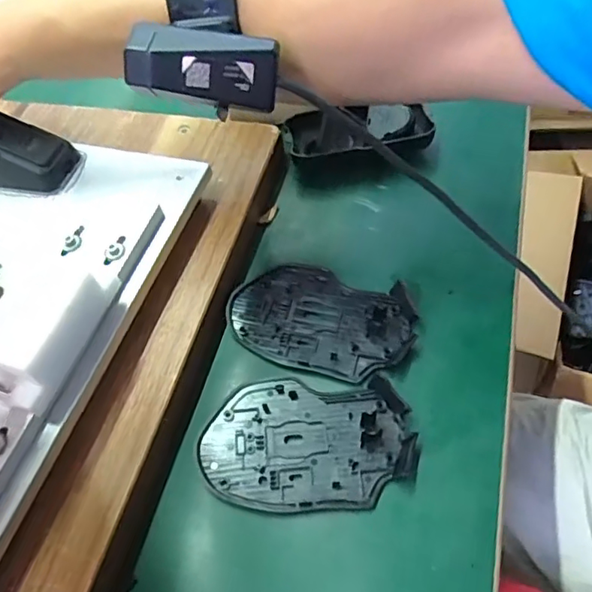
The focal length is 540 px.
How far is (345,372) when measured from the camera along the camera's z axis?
326 mm

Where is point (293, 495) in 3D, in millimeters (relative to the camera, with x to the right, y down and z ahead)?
(-1, 106, 287)

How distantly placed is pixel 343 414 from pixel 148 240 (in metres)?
0.157

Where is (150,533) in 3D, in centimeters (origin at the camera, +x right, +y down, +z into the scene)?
(-7.7, 12.6, 28.7)

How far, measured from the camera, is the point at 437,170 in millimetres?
417

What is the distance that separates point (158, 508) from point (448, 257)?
0.798ft

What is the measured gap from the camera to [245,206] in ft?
1.250

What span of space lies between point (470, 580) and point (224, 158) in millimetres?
308

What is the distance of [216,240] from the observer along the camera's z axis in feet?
1.182

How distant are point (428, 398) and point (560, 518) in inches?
8.08

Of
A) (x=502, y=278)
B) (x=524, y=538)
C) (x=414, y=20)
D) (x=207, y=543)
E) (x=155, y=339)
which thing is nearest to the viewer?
(x=414, y=20)

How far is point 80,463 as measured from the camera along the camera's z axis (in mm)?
282

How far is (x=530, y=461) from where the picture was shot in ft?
1.454

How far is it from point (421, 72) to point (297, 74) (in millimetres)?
64

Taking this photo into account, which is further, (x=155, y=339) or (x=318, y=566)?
(x=155, y=339)

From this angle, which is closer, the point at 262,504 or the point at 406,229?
the point at 262,504

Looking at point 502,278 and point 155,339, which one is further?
point 502,278

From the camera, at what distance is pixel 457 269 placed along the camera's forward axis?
0.368 m

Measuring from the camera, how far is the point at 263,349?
33.6 cm

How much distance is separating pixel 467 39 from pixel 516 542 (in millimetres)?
400

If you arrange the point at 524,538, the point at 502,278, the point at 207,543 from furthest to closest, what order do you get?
the point at 524,538
the point at 502,278
the point at 207,543

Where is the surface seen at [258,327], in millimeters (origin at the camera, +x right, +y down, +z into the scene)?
(-24, 20, 345)

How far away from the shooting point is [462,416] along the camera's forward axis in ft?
1.026
